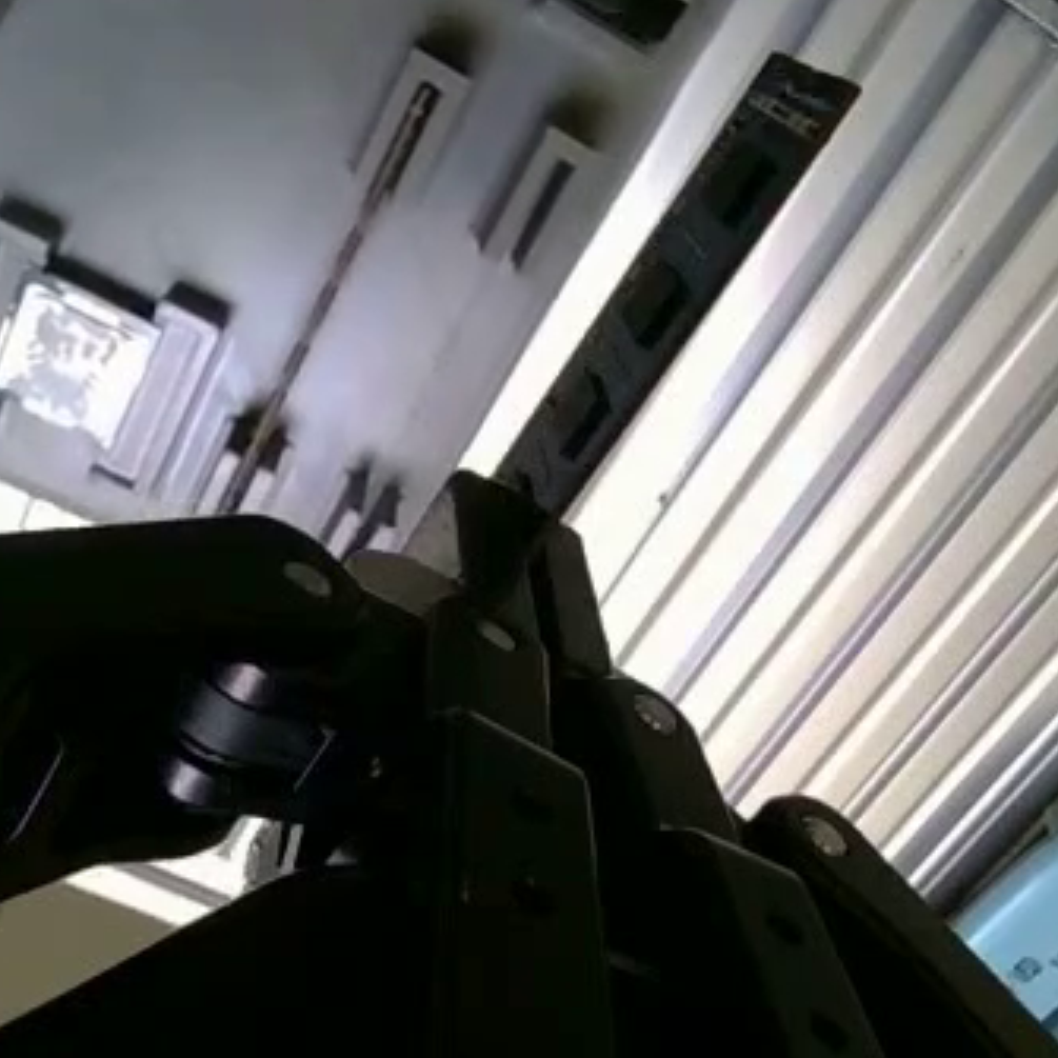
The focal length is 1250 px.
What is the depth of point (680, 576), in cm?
37.5
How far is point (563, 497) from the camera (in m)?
0.150
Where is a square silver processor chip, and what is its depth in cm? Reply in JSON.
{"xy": [74, 352], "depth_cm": 32.2}
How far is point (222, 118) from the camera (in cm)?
30.5
